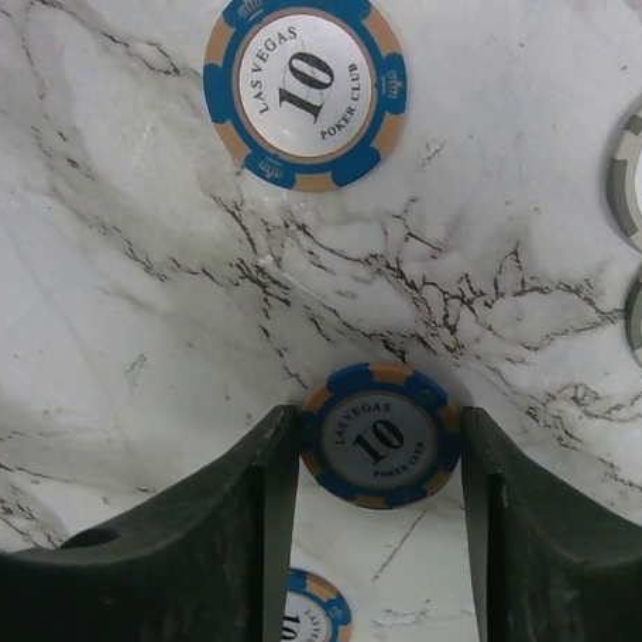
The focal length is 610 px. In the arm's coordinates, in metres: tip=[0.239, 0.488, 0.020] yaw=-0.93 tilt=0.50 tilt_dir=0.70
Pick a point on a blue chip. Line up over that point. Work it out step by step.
Blue chip: pixel (305, 74)
Where the gripper would land: (385, 419)
Gap right in the picture ≈ -0.013 m
Gap up in the picture ≈ 0.077 m
Picture right, in the arm's axes = (cos(yaw), sin(yaw)) = (cos(-0.93), sin(-0.93)) = (0.598, -0.802)
Picture up, in the arm's axes = (-sin(yaw), cos(yaw)) = (0.802, 0.598)
Move = gap right * picture right + gap up * picture up = -0.013 * (0.598, -0.802) + 0.077 * (0.802, 0.598) = (0.054, 0.056) m
Goal = tip + move = (0.239, 0.488) + (0.054, 0.056) = (0.293, 0.544) m
Length of the move = sqrt(0.054^2 + 0.056^2) = 0.078 m
Lined up before moving (within 0.02 m)? 0.078 >= 0.02, so no
